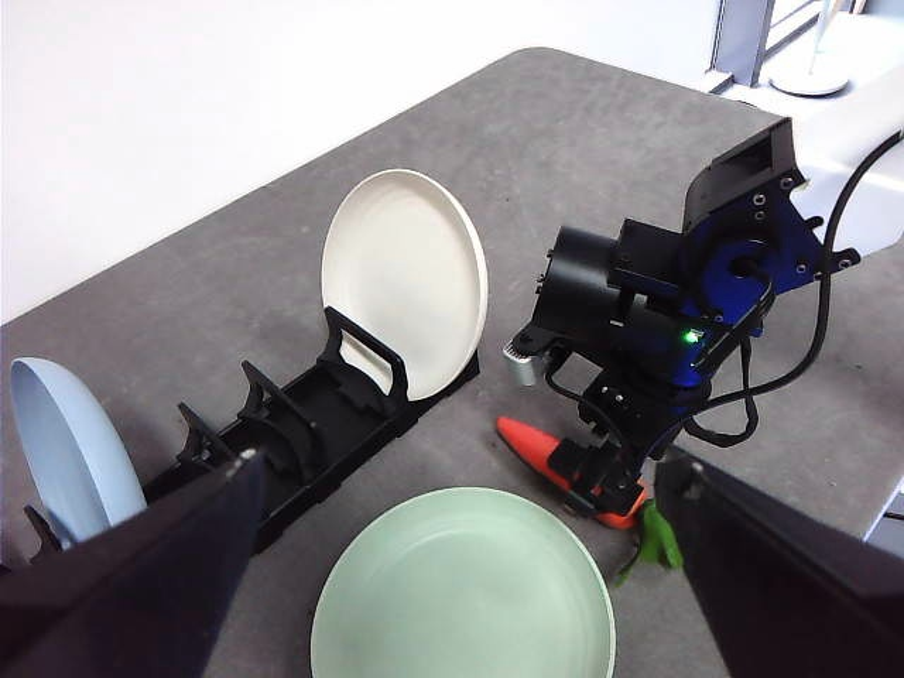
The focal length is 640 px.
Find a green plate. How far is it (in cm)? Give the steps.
Position in the image: (466, 582)
Endpoints: (326, 582), (602, 582)
Apparent span = 602 − 326 = 276 px
Real span ≈ 19.2 cm
Distance = focal length × real span ÷ apparent span = 640 × 19.2 ÷ 276 = 44.5 cm
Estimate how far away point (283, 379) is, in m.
0.62
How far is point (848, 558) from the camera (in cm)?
8.6
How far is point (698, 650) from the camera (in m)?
0.42
